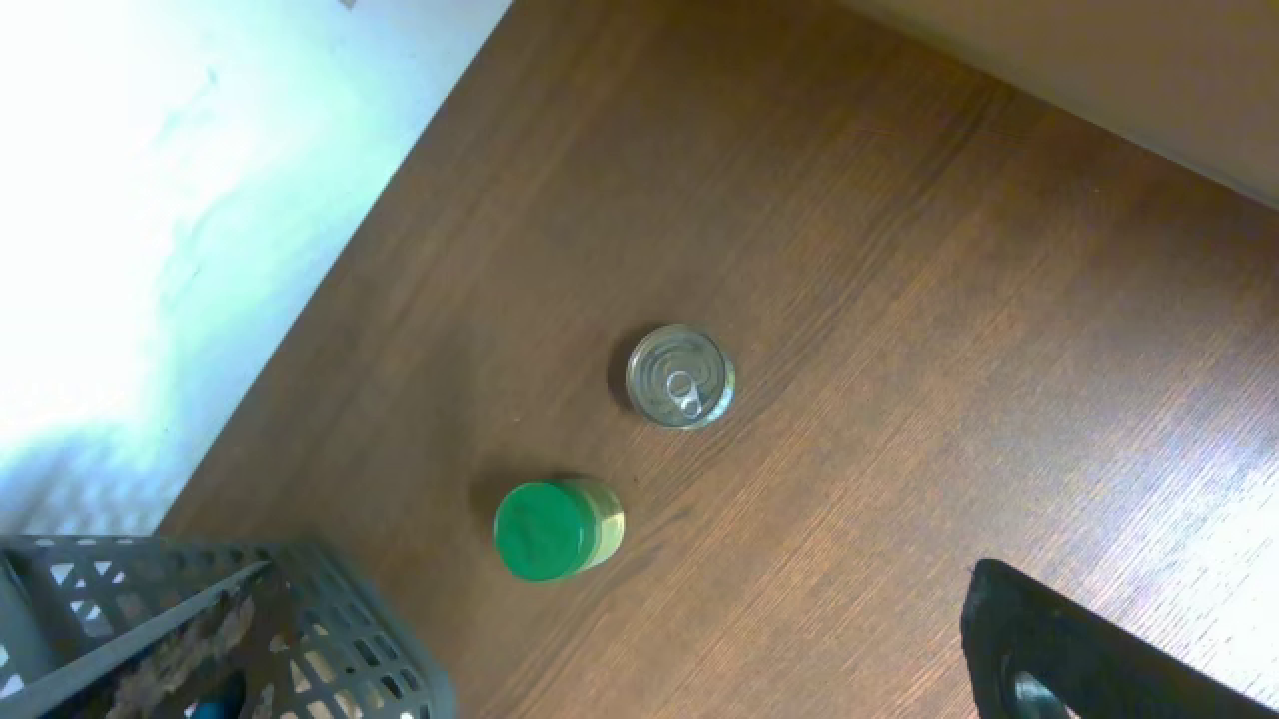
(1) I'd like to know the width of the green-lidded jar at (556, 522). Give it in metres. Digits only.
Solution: 0.06
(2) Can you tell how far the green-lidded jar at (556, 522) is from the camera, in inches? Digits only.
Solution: 17
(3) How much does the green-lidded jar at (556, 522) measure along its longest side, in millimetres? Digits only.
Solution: 94
